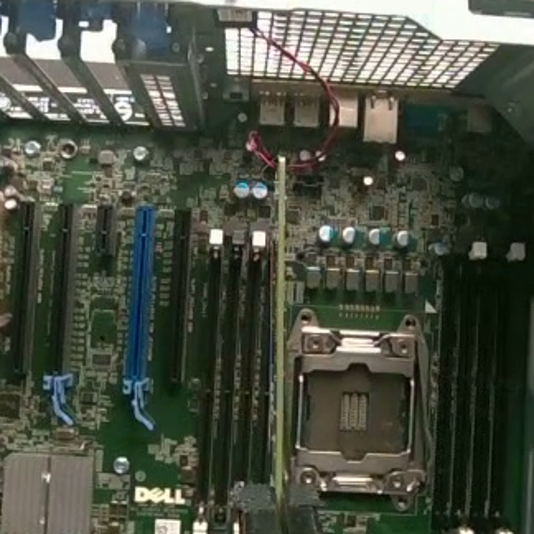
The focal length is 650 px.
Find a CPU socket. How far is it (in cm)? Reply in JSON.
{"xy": [363, 435], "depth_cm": 33.9}
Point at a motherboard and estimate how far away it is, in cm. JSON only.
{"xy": [117, 274], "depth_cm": 34.5}
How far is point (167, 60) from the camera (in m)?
0.241
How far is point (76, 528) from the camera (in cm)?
33.1
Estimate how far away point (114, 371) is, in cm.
34.2
